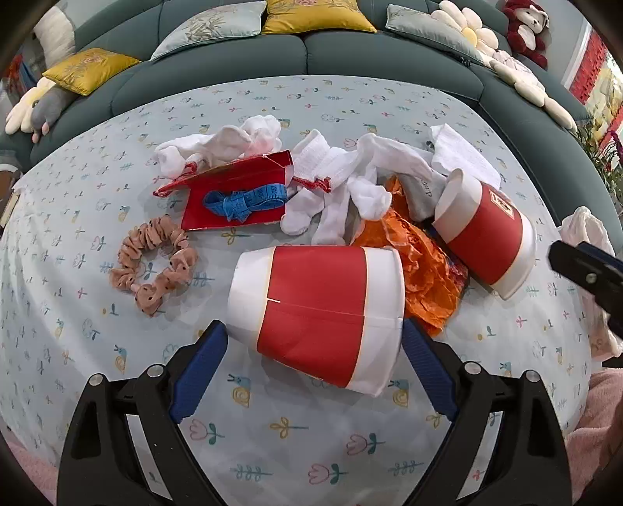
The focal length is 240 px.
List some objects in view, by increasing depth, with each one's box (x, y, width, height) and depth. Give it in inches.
orange crumpled wrapper: [353, 176, 115, 160], 5.5 in
white sock: [347, 175, 45, 46], 5.6 in
brown scrunchie: [110, 214, 88, 102], 5.9 in
white sock: [155, 146, 30, 33], 6.0 in
blue ribbon bow: [203, 183, 84, 40], 6.1 in
red cardboard piece: [154, 150, 138, 81], 6.4 in
white sock: [312, 184, 38, 61], 6.5 in
white sock: [280, 188, 45, 47], 6.7 in

